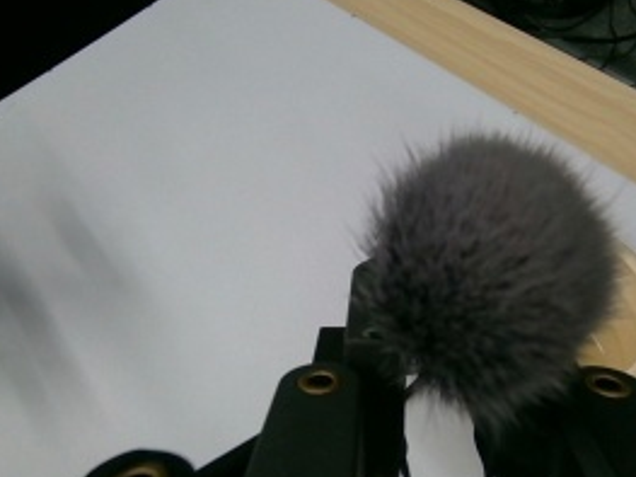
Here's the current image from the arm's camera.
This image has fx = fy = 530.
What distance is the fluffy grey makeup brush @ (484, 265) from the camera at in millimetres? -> 66 mm
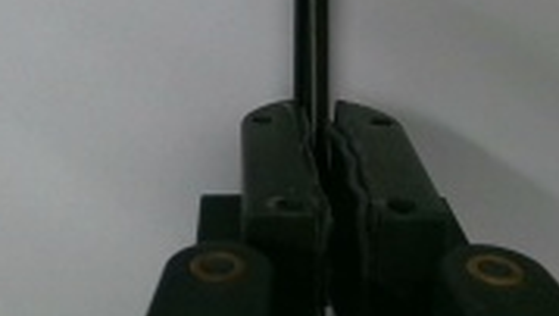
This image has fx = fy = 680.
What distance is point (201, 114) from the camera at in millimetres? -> 116 mm
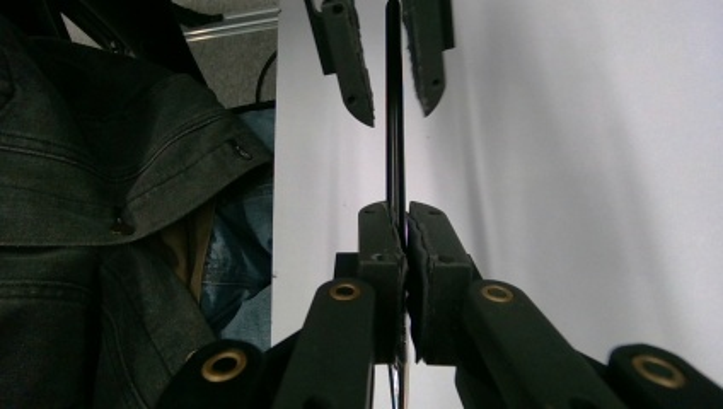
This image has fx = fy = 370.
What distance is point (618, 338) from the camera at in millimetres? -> 177 mm
